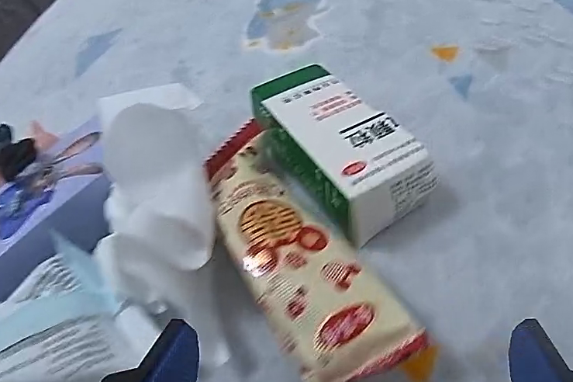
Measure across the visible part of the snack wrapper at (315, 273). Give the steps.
Real size ≈ 3.6 cm
Edge pixels: (264, 313), (351, 245)
Size in the image = √((351 − 264)² + (313 − 245)²) = 110 px
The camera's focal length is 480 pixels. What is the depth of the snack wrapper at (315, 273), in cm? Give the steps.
Depth = focal length × real size / size in the image = 480 × 3.6 / 110 = 15.7 cm
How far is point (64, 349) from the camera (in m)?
0.134
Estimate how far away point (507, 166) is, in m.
0.201
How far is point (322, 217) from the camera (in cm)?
18.4
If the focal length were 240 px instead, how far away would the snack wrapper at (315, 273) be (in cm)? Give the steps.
Depth = focal length × real size / size in the image = 240 × 3.6 / 110 = 7.9 cm
